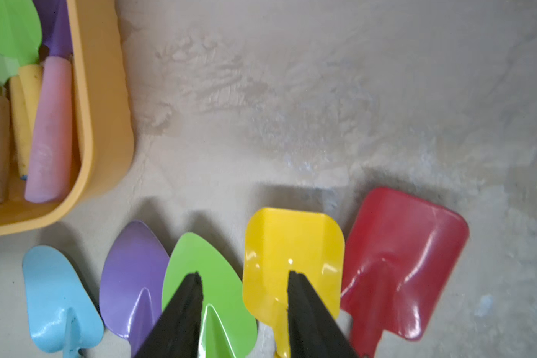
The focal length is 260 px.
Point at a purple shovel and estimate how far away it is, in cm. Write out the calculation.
Pixel: (134, 271)
Opposite edges: (124, 338), (142, 221)
Size in pixels = sqrt((142 - 124)^2 + (338 - 221)^2) = 118 px
Actual size ≈ 10.0 cm
Distance = focal length * actual size / size in pixels = 260 * 10.0 / 118 = 22.0 cm
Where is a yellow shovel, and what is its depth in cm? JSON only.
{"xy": [292, 241], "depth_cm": 18.5}
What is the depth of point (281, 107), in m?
0.21
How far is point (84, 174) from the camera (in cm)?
15.6
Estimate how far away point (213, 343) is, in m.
0.20
